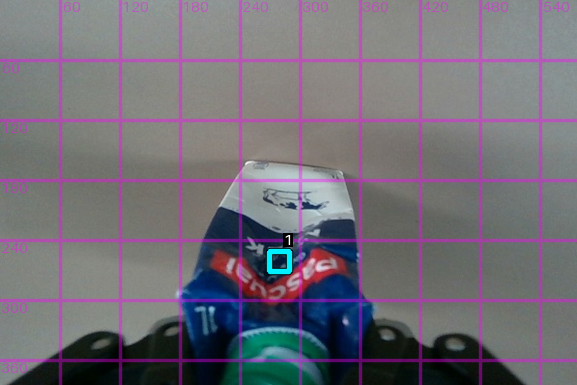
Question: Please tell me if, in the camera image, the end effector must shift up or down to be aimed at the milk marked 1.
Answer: up

